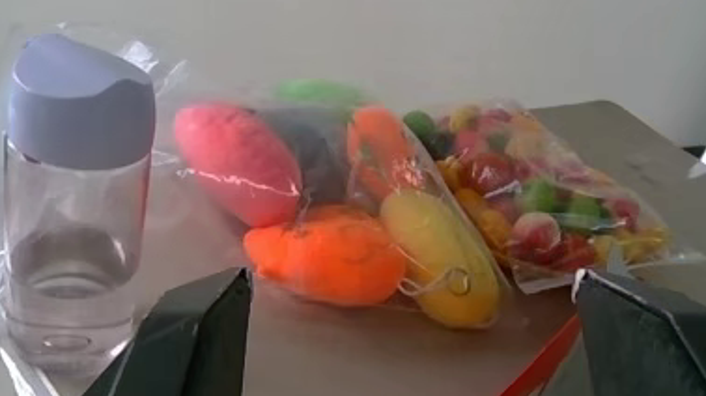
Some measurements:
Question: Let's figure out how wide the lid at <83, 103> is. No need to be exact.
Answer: 2 in

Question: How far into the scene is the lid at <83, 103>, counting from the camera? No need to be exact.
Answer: 12 in

